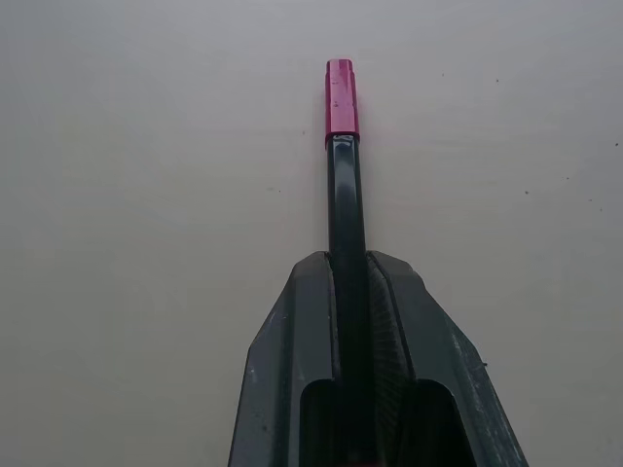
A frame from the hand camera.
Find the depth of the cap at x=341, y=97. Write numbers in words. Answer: Twelve centimetres
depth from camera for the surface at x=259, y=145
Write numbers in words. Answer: Thirteen centimetres
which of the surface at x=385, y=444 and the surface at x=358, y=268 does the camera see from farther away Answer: The surface at x=358, y=268
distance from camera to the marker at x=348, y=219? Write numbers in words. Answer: Ten centimetres
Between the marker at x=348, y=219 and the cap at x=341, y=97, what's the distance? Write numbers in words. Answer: Four centimetres
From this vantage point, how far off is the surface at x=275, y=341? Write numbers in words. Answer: Seven centimetres
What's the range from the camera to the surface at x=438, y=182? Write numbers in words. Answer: Twelve centimetres
